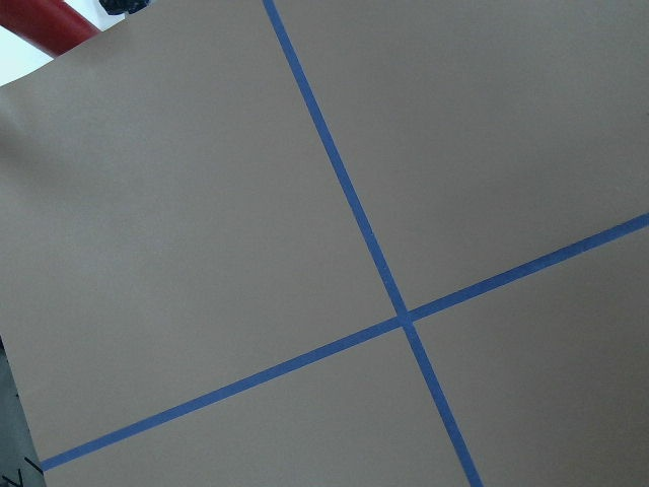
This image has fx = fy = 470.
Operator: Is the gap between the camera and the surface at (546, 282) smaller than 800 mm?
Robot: Yep
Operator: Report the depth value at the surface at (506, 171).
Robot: 416 mm
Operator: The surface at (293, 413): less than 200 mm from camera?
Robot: Nope
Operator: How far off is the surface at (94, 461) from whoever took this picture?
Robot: 466 mm
